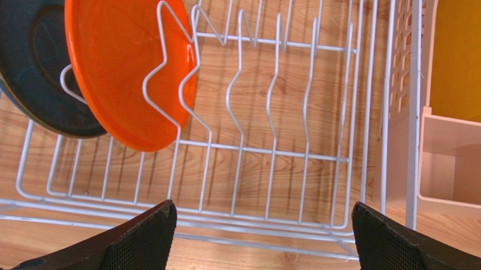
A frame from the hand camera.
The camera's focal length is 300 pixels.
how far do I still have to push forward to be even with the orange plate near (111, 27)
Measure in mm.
128
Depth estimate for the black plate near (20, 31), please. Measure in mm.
207
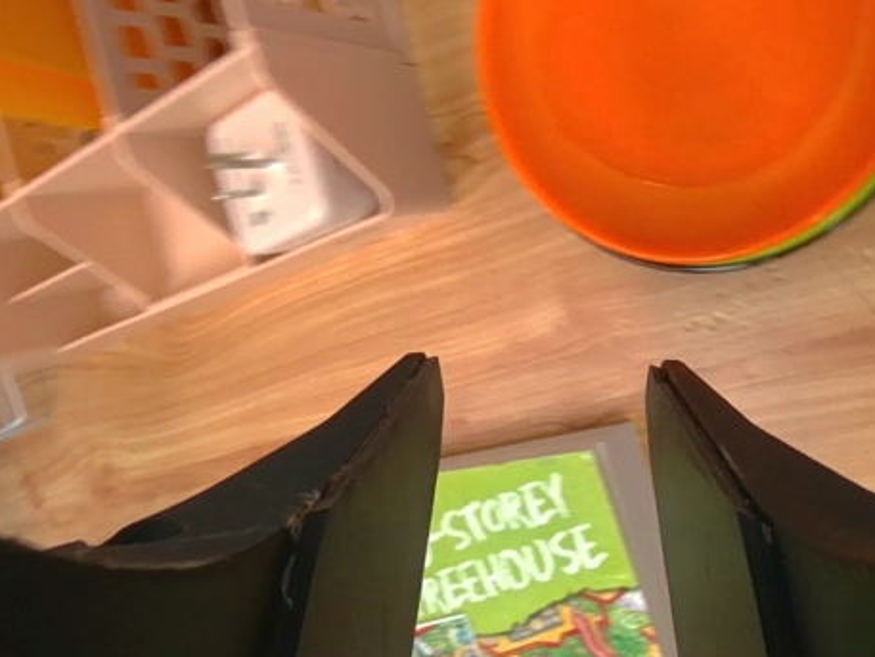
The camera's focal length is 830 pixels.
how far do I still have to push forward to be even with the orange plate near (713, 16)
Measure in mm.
153
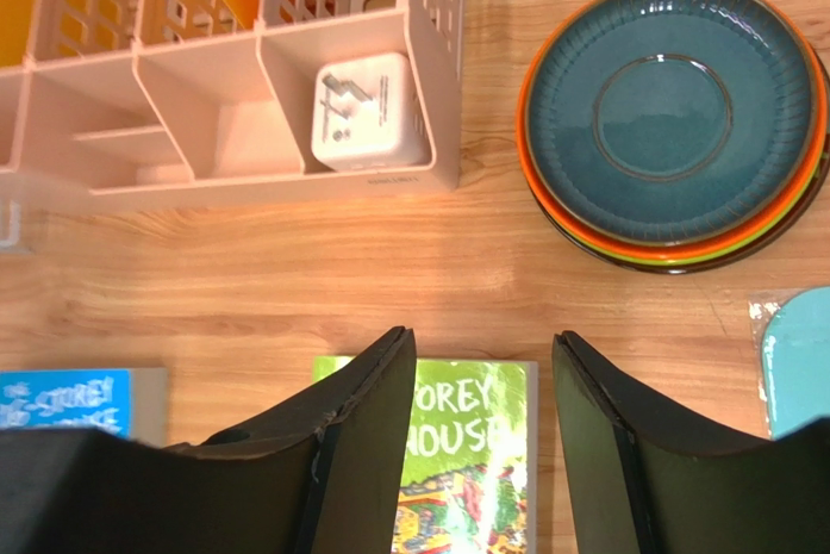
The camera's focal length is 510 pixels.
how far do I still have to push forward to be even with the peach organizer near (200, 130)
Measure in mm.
200
